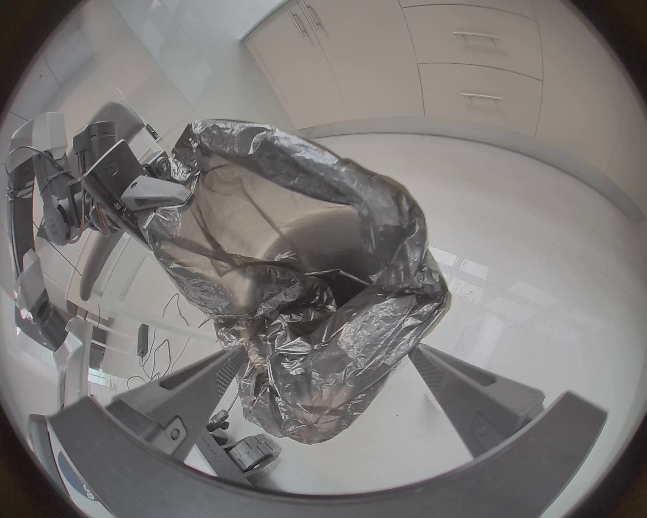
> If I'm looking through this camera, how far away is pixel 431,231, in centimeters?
42.0
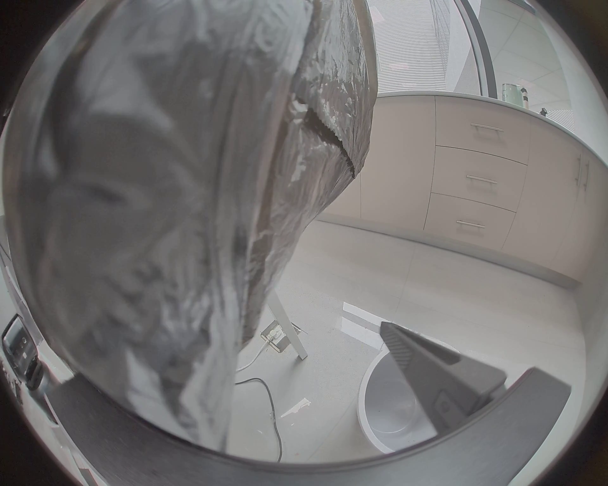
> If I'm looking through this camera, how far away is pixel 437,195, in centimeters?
63.7
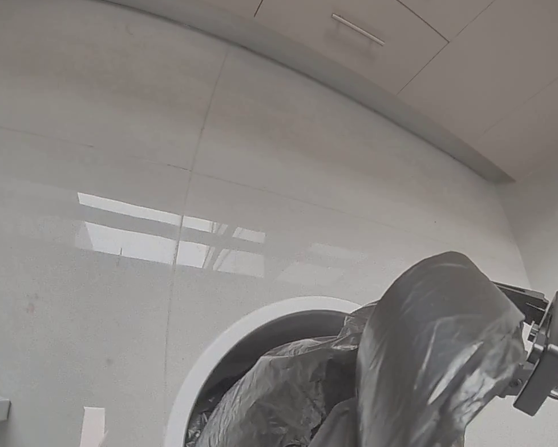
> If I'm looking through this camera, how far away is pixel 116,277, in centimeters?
40.0
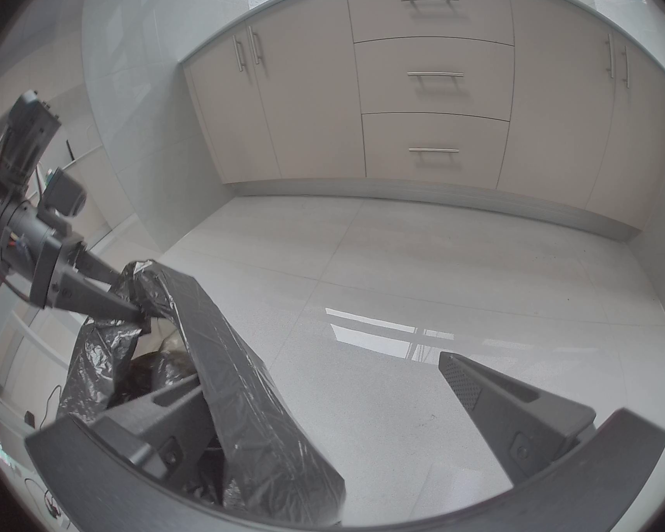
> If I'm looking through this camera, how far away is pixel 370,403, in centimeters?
29.1
